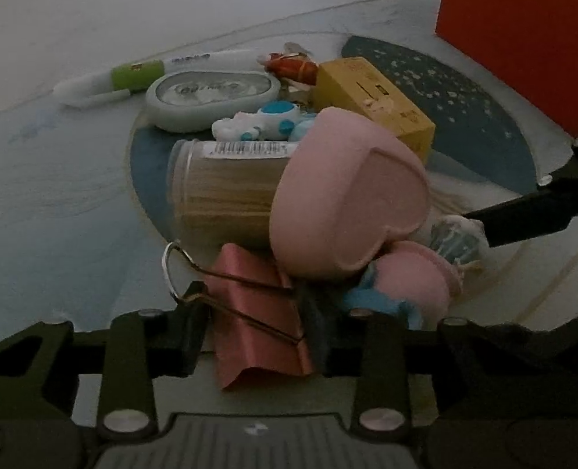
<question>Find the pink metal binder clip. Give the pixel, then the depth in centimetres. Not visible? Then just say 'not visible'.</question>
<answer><260, 319>, 13.5 cm</answer>
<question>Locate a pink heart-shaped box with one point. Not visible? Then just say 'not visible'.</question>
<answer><347, 197></answer>
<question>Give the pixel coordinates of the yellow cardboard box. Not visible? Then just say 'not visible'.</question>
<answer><376, 104></answer>
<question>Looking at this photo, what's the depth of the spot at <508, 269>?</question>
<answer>18.5 cm</answer>
